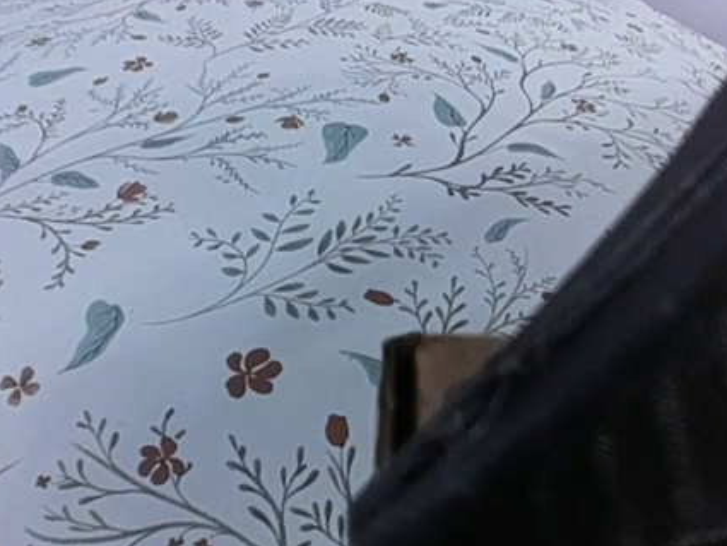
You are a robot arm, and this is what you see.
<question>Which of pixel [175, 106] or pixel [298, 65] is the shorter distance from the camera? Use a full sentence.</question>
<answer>When pixel [175, 106] and pixel [298, 65] are compared by distance to the camera, the closer is pixel [175, 106].</answer>
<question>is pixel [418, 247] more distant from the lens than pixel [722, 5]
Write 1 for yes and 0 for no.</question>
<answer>0</answer>
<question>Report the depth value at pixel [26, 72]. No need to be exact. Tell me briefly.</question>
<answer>The depth of pixel [26, 72] is 27 centimetres.</answer>
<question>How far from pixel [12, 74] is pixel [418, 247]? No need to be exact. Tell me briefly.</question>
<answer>Straight-line distance, pixel [418, 247] to pixel [12, 74]: 24 centimetres.</answer>
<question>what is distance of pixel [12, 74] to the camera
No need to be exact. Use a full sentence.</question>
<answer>From where the picture was taken, pixel [12, 74] is about 26 centimetres away.</answer>
